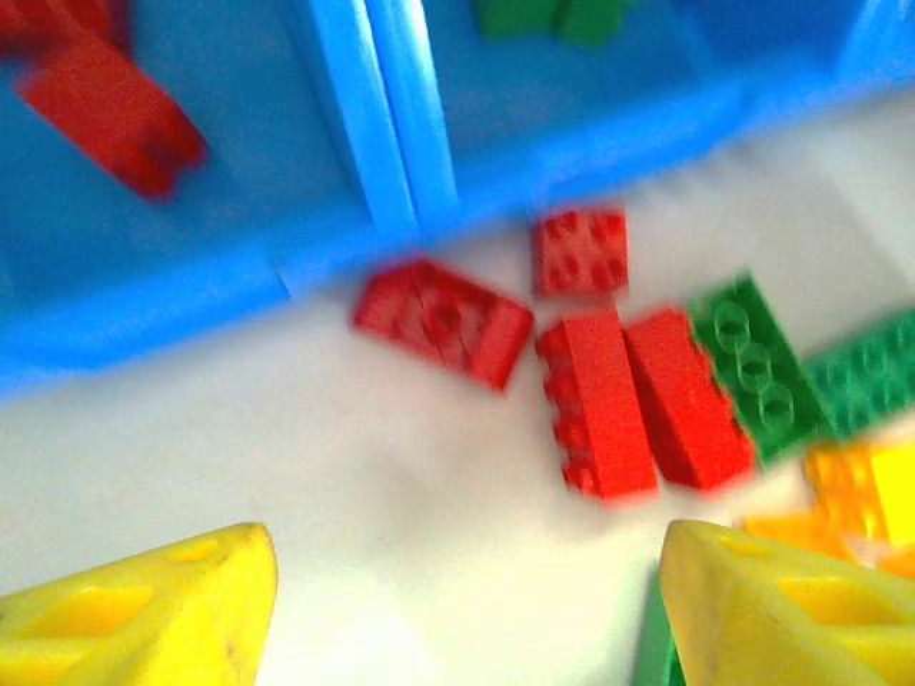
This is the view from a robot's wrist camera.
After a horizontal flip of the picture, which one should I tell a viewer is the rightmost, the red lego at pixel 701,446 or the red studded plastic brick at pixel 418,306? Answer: The red studded plastic brick.
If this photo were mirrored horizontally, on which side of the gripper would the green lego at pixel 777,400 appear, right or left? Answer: Left.
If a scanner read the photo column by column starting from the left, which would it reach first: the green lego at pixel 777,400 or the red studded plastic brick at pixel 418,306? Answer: The red studded plastic brick.
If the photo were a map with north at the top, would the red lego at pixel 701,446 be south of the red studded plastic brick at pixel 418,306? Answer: Yes.
